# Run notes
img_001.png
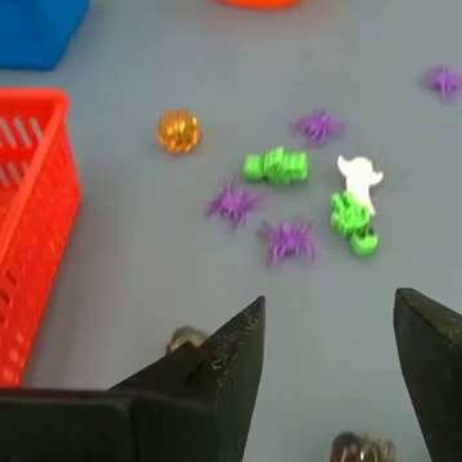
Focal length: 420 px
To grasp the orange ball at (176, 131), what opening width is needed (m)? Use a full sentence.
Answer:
The orange ball at (176, 131) has a width of 0.024 metres.
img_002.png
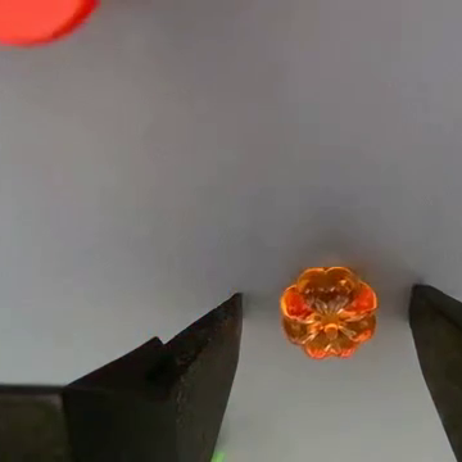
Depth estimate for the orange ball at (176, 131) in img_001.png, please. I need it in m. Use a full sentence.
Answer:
From the lens, the orange ball at (176, 131) in img_001.png is about 0.232 metres away.
